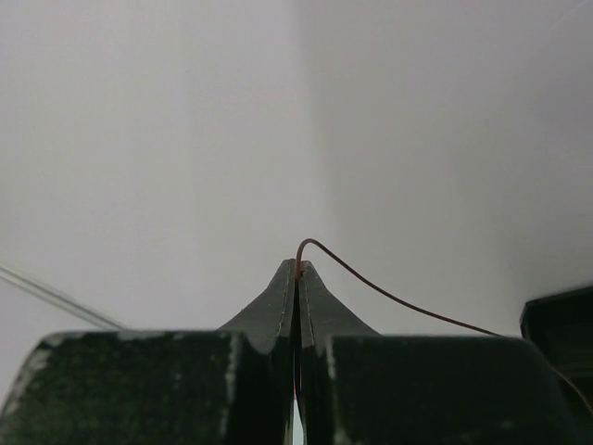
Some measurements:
How far does the camera sit from the spot at pixel [232, 356] in cm? Return JSON.
=> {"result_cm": 3.4}
Would you say the spot at pixel [570, 381] or the spot at pixel [466, 131] is farther from the camera? Return JSON.
=> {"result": "spot at pixel [570, 381]"}
Estimate the distance from the camera to the spot at pixel [39, 382]. Use cm. Return JSON.
=> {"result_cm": 3.1}
